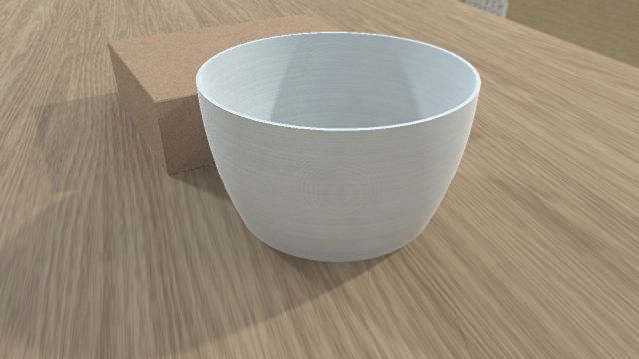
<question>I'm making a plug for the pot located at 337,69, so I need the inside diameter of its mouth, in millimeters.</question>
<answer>143</answer>
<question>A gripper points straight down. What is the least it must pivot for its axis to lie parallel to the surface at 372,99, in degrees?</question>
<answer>10</answer>
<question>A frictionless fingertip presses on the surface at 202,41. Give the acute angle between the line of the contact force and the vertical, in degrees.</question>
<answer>0</answer>
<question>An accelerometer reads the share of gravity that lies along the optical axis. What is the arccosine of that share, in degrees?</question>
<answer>59</answer>
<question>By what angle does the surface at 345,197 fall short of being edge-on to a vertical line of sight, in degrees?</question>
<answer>8</answer>
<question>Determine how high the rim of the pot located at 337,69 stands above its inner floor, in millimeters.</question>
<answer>80</answer>
